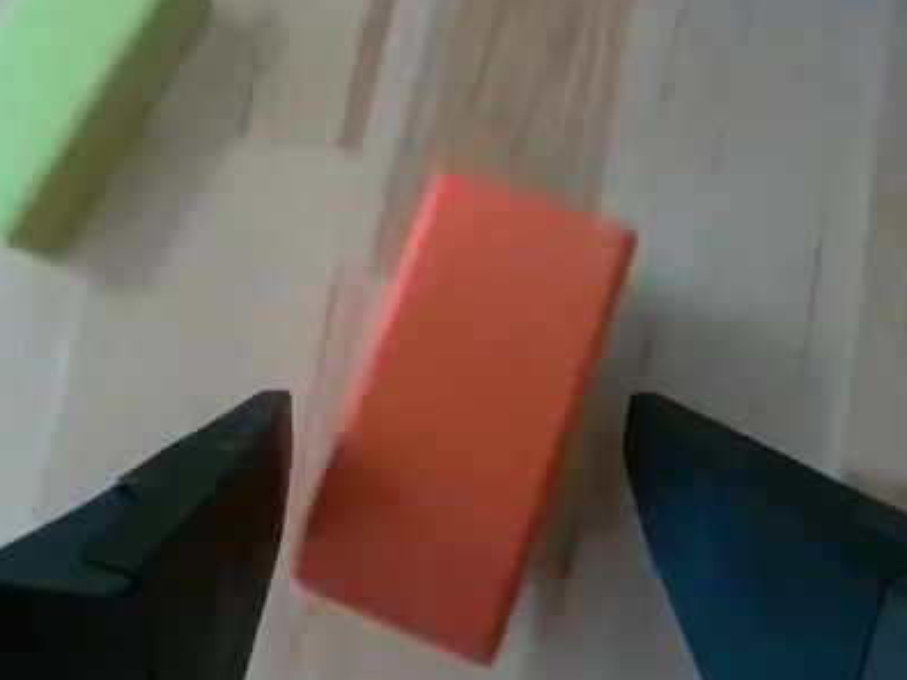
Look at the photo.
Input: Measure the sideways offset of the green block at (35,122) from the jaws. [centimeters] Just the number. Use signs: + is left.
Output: +7.5
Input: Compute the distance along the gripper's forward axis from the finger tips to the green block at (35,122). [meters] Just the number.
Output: 0.036
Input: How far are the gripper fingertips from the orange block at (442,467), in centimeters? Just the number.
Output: 1.8
